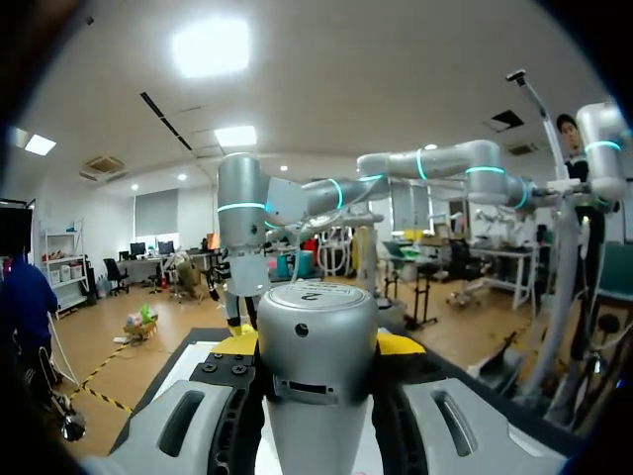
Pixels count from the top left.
### The probe at pixel (316,367) — depth (m)? Just the number.
0.07

### Looking from the camera, how much further away is pixel (424,341) than pixel (223,200) (m)? Just the number.
1.31

### Work out how far pixel (164,284) is from the camera's viewpoint. Give it in m. Just the number.
3.84

### In terms of depth, which comes first from the camera: pixel (353,110) or pixel (453,328)?
pixel (453,328)

### What's the straight distance from the probe at pixel (316,367) over to pixel (424,341) (m)? Just the number.
2.08

### Depth reading at pixel (400,254) (m)? Just the number.
2.33

### Please tell me the depth of pixel (470,98) as seen from the camera. Give it in m. Just the number.
1.57

